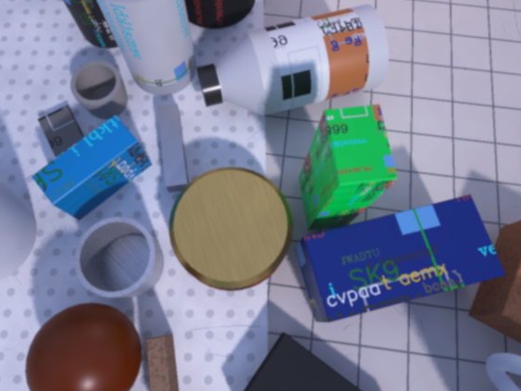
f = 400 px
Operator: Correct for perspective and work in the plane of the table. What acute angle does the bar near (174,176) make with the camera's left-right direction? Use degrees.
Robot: Approx. 80°
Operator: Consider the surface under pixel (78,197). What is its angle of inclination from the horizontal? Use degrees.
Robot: Approx. 90°
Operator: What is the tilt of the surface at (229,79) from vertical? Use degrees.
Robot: Approx. 46°
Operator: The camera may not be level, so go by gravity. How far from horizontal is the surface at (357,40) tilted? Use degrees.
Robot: Approx. 20°
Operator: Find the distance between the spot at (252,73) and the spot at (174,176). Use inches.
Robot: Approx. 4 inches
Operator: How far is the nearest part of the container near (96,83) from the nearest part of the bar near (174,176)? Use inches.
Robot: Approx. 1 inch
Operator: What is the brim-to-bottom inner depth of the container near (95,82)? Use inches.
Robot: Approx. 1 inch
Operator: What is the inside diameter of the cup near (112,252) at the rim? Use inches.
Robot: Approx. 2 inches
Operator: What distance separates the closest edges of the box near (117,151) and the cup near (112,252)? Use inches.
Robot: Approx. 1 inch
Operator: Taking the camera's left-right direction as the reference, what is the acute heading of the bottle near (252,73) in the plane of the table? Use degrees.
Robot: Approx. 16°
